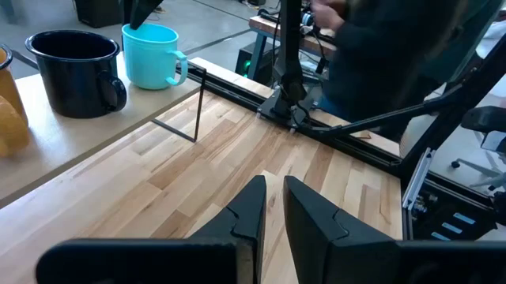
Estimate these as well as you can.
### The teal mug located at x=155, y=46: how do the jaws need to move on all three axes to get there?
left: 0.169 metres, then up: 0.063 metres, then forward: 0.335 metres

### Moving forward 0.2 metres along where it's aimed, does the hand stay short of the handle located at x=176, y=52?
yes

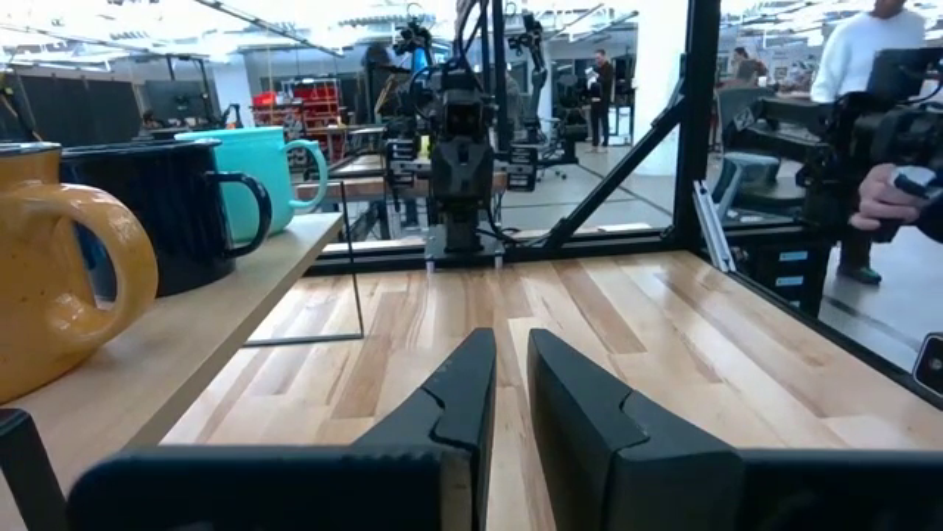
### The black mug located at x=162, y=177: how do the jaws need to move on all three axes to get there?
left: 0.196 metres, then up: 0.011 metres, then forward: 0.185 metres

### Moving forward 0.18 metres along where it's aimed, does the hand stay short of the amber mug located at x=56, y=326?
no

